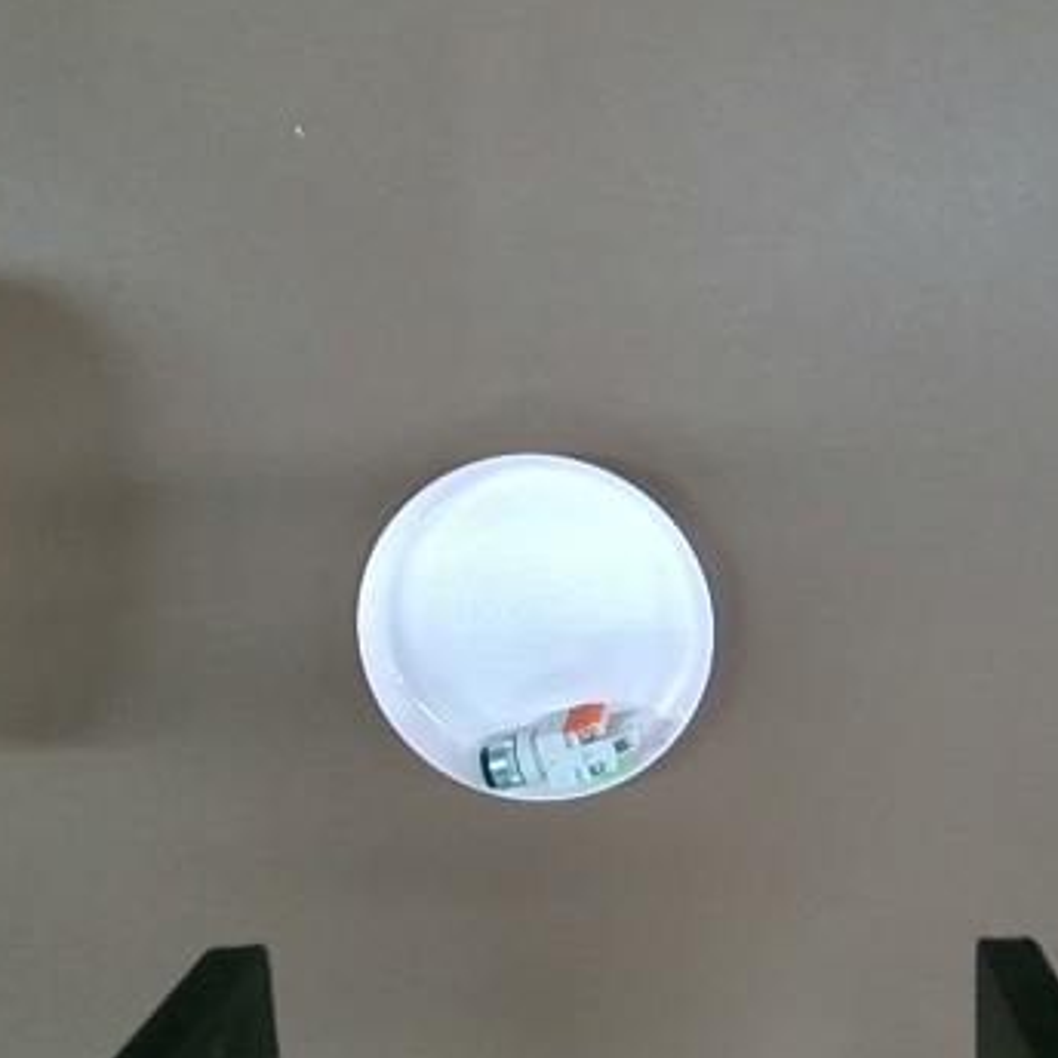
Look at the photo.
**Question:** Exceeds 12 cm in width: the white plate located at (x=530, y=588)? (yes/no)
**Answer:** Yes.

